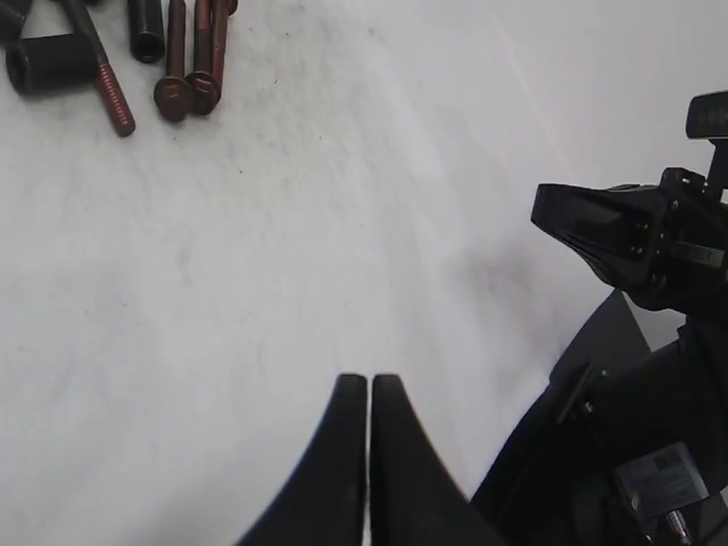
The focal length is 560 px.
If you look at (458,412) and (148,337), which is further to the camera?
(458,412)

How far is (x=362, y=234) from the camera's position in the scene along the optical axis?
32.6 centimetres

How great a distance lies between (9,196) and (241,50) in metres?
0.176

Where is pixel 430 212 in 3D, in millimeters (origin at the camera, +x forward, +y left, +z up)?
(384, -45, 26)

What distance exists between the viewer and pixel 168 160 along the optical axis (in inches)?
10.41

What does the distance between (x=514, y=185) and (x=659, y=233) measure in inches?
8.88

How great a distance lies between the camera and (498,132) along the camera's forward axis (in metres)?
0.535

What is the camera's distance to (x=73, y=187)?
22.7 cm

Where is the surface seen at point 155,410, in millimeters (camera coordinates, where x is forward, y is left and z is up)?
(202, 75, -57)

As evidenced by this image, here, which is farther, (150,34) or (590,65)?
(590,65)

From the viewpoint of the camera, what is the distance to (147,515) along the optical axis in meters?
0.185

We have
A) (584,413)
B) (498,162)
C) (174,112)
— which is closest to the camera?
(174,112)

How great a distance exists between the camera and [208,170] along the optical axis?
27.8 centimetres

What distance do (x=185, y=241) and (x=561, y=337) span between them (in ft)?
0.960

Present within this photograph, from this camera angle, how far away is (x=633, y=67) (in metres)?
0.603

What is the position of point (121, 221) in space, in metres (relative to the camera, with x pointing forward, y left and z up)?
(0.233, 0.100, 0.012)

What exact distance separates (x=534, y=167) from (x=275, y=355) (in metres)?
0.387

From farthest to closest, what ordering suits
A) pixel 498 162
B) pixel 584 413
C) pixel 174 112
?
pixel 498 162 > pixel 584 413 > pixel 174 112

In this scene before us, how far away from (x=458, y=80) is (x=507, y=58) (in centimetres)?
16.5

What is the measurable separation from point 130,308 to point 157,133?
94 millimetres

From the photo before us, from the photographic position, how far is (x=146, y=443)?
0.640 ft

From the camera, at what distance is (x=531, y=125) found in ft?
1.985

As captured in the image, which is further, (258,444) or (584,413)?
(584,413)
